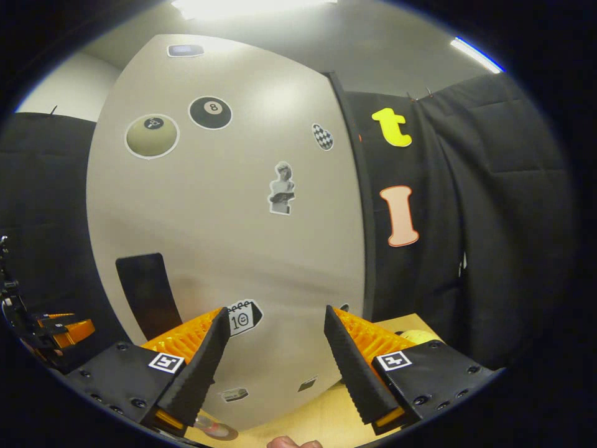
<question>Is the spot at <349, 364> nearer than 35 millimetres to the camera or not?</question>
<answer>no</answer>
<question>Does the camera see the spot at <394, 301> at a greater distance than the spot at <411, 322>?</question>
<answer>yes</answer>
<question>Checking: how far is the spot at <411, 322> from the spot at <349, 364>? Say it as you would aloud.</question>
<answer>eight hundred forty-eight millimetres</answer>
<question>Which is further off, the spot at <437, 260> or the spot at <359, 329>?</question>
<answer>the spot at <437, 260></answer>
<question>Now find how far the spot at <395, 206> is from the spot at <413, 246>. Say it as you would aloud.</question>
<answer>two hundred twenty-six millimetres</answer>
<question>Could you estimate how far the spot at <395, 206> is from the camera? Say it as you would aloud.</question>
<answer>eight hundred sixteen millimetres</answer>
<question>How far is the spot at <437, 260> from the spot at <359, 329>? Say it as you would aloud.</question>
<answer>nine hundred forty-nine millimetres</answer>
